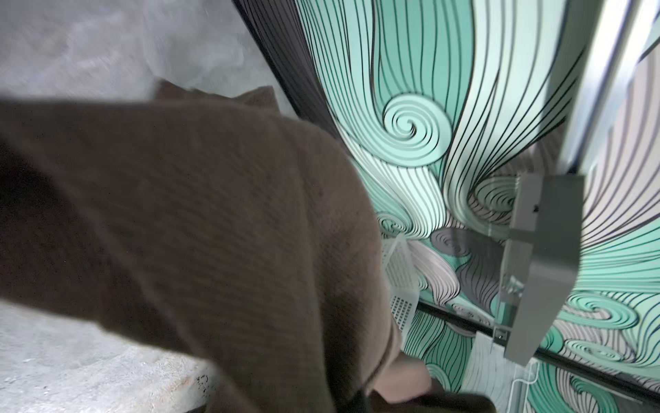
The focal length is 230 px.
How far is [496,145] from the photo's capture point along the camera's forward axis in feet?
1.083

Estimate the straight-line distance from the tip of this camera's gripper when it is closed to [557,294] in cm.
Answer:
29.6

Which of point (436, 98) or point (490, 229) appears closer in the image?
point (436, 98)

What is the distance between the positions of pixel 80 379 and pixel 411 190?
55.5cm

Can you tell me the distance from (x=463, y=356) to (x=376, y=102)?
830mm

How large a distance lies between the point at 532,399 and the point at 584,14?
84.3 cm

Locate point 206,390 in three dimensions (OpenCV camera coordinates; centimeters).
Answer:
(-18.7, 26.2, 36.3)

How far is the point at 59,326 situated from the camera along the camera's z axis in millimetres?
234

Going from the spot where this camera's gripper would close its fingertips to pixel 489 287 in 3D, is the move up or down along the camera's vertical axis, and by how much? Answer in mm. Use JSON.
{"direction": "down", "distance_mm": 138}

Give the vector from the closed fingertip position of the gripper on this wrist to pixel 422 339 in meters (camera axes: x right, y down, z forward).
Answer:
(0.367, 0.399, 0.781)

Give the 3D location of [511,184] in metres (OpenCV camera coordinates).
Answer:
(0.291, -0.040, 0.361)

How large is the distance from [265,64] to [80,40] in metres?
0.213

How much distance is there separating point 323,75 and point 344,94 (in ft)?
0.145

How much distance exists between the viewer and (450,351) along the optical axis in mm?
803

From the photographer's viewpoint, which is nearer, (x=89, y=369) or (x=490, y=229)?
(x=89, y=369)

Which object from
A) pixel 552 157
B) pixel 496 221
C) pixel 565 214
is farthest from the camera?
pixel 496 221

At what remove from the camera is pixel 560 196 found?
0.263m

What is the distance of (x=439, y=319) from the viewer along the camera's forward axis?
881 millimetres

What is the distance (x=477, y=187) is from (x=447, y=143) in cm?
10.0

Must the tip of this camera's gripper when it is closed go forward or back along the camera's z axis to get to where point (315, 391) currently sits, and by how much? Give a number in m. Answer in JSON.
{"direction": "back", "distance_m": 0.030}

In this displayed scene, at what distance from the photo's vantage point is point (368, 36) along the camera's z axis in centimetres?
30.3

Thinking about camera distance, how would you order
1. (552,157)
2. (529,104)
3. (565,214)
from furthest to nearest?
(552,157) → (529,104) → (565,214)

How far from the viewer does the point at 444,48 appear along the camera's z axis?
274mm

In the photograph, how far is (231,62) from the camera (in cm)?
32.8

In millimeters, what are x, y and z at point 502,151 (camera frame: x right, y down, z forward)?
(255, -81, 333)

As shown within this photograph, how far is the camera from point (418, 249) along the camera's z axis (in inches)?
26.01
